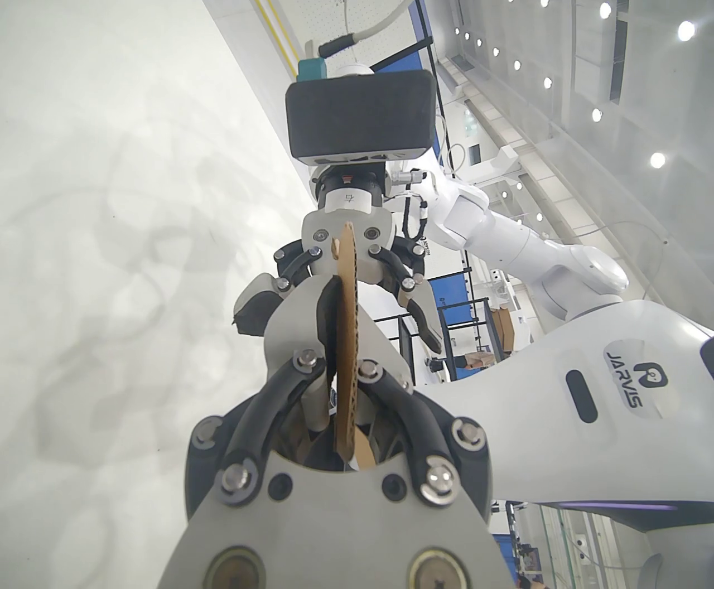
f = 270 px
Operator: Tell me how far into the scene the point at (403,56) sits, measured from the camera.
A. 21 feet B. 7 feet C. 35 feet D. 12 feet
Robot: B
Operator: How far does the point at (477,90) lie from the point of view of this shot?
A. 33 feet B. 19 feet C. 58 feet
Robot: B
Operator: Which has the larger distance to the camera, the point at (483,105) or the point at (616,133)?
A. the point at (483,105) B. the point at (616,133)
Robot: A
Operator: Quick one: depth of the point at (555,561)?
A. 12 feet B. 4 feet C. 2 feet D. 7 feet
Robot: A
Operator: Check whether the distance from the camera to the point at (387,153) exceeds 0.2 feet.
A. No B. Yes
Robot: B
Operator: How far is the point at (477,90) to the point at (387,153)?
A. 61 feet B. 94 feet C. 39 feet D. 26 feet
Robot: D
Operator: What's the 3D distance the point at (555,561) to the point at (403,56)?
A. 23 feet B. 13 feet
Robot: A
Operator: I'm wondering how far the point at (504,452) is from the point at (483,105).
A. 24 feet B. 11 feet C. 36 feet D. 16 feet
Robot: A
